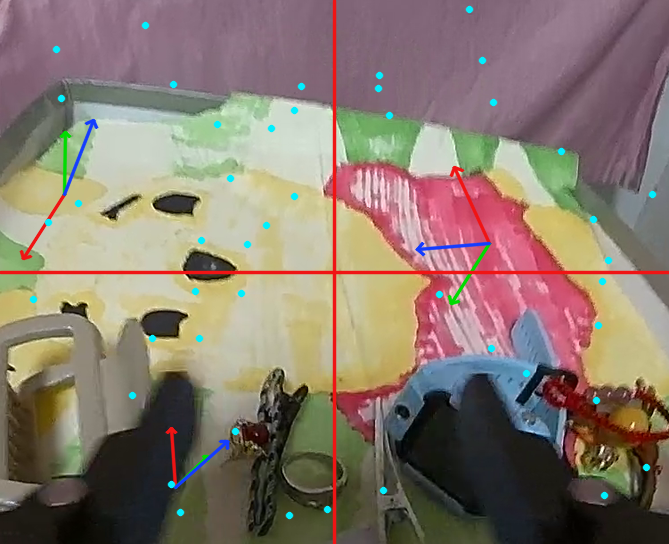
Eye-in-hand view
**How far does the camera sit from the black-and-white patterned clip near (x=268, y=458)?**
16.0 cm

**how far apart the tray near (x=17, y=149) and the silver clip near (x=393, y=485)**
22.2 cm

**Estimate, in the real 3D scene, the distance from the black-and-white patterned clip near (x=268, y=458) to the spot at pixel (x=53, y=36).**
76.9 cm

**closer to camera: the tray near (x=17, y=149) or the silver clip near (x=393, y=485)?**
the silver clip

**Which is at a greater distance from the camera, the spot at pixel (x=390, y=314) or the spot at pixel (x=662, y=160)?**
the spot at pixel (x=662, y=160)

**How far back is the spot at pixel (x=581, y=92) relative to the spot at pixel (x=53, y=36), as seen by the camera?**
30.3 cm

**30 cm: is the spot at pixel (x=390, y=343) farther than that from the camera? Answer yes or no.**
no

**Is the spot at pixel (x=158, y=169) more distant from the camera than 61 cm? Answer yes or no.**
no

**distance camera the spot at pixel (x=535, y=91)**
93.9 cm

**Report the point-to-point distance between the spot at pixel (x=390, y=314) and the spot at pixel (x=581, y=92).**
95.8 cm

